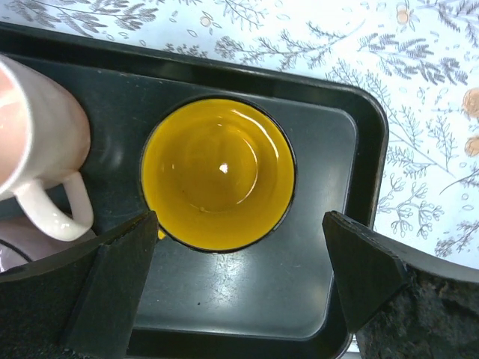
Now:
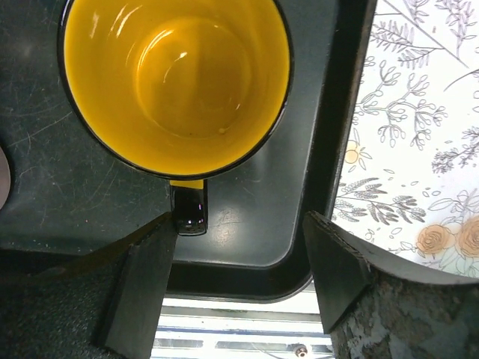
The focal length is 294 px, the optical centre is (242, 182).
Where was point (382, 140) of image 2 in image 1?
[394, 232]
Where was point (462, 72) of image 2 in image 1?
[451, 181]
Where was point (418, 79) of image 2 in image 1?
[419, 186]
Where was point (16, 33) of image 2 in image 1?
[121, 157]
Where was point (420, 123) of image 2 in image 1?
[423, 219]
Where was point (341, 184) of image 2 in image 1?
hidden
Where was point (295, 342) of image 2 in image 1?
out of view
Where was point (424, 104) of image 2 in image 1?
[425, 204]
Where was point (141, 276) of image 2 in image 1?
on the gripper
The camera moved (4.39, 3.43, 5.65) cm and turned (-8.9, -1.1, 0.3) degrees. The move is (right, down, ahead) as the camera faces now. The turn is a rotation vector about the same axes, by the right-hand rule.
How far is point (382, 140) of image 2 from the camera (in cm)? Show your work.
Same point in image 1: (394, 232)
Lens distortion: small
Without the rotation = (394, 232) rotated by (8.9, 1.1, -0.3) degrees = (399, 185)
Parallax in y = 185 − 140 = 45 px
Pixels from centre = 185 − 182 = 3 px
Depth = (focal length × move down − pixels from centre × move ahead) / parallax = (294 × 3.43 − 3 × 5.65) / 45 = (1008.42 − 16.95) / 45 = 991.47 / 45 = 22.0 cm
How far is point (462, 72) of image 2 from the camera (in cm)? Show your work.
Same point in image 1: (451, 181)
Lens distortion: small
Without the rotation = (451, 181) rotated by (8.9, 1.1, -0.3) degrees = (462, 133)
Parallax in y = 133 − 72 = 61 px
Pixels from centre = 133 − 182 = -49 px
Depth = (focal length × move down − pixels from centre × move ahead) / parallax = (294 × 3.43 − (-49) × 5.65) / 61 = (1008.42 − (-276.85)) / 61 = 1285.27 / 61 = 21.1 cm
